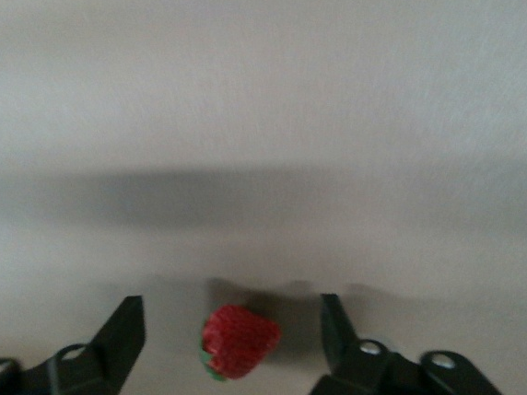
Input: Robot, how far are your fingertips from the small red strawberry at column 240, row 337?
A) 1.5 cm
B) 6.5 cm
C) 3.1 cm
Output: A) 1.5 cm
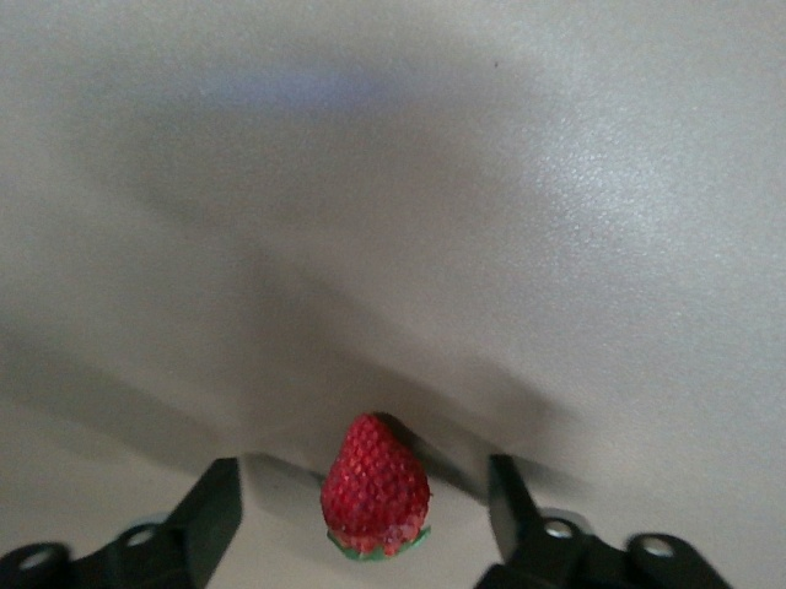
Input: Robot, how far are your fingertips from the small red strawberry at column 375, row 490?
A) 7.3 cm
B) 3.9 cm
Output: B) 3.9 cm
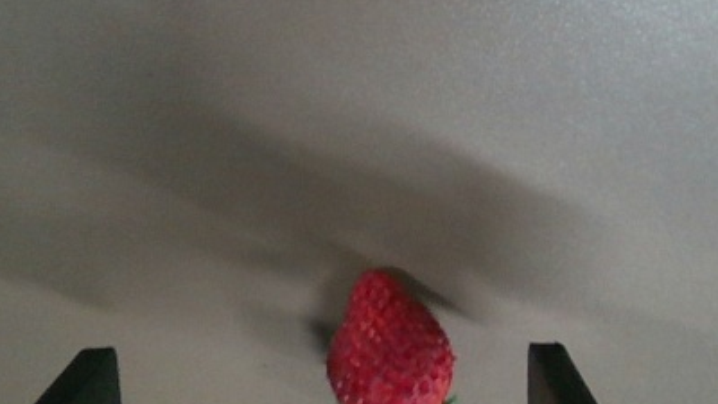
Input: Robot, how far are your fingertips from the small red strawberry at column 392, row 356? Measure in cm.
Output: 1.6 cm.
